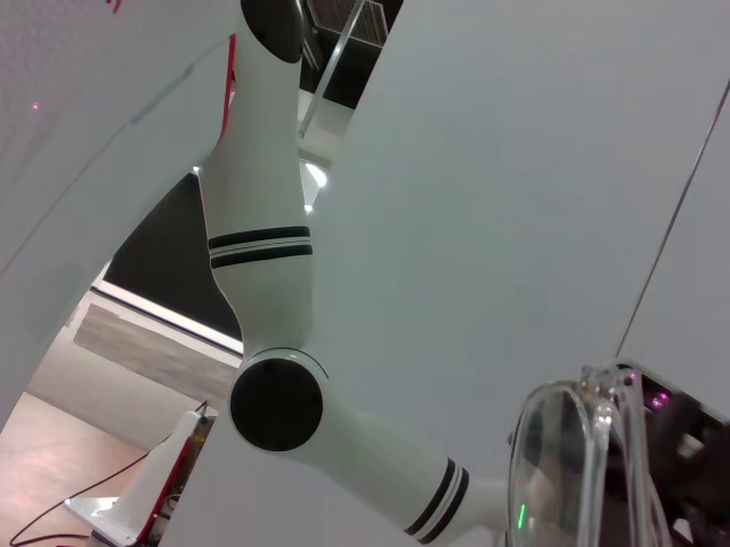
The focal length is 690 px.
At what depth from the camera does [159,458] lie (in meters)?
1.678

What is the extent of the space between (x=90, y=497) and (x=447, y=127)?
154.6cm

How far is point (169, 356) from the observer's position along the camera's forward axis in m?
3.436

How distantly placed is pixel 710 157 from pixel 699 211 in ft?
0.185

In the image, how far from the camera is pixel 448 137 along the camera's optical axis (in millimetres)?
740

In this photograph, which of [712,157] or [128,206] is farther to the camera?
[712,157]

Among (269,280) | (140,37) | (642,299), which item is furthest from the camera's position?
(642,299)

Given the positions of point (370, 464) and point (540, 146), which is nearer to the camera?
point (370, 464)

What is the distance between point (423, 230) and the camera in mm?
730

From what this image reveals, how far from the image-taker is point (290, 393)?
43.4cm

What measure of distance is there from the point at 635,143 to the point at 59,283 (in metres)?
0.594

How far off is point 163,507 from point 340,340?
1142mm

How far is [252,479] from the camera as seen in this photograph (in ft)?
2.372

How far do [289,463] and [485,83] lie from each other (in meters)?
0.452

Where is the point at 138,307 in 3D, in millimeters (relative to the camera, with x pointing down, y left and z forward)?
(165, 1220, 3616)

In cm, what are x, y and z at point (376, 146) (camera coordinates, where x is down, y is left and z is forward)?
(-14.1, -0.4, 75.0)

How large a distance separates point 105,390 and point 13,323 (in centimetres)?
314.5

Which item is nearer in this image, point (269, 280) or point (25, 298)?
point (25, 298)

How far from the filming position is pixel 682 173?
0.699 m

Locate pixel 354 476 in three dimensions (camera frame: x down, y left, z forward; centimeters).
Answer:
(13.2, 1.2, 45.2)

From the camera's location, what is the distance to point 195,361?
11.221ft

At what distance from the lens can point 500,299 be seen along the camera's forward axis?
0.708 meters

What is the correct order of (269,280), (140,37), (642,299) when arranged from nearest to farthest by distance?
(140,37)
(269,280)
(642,299)
